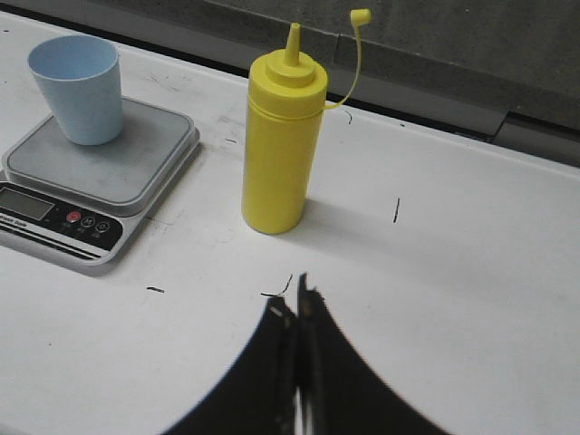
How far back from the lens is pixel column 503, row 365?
About 0.383 m from the camera.

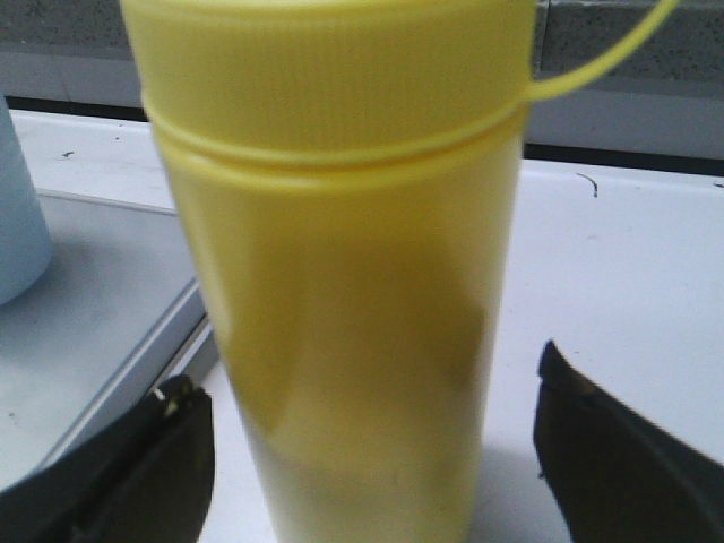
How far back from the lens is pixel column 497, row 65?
About 0.083 m from the camera.

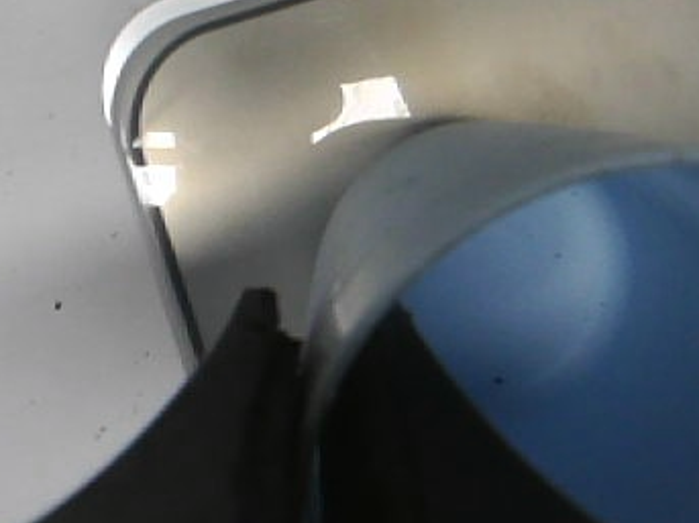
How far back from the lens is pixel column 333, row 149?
About 0.185 m from the camera.

